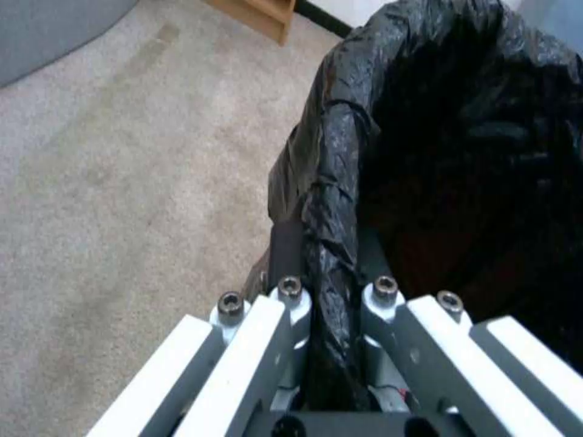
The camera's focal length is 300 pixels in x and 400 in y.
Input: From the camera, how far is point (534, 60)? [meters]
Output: 0.154 meters.
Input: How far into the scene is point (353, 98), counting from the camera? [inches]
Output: 4.3 inches.
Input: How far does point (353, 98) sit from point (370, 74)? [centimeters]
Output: Best guess: 1.4 centimeters.
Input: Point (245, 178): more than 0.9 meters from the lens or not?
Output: No.
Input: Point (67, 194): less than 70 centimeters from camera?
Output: Yes.
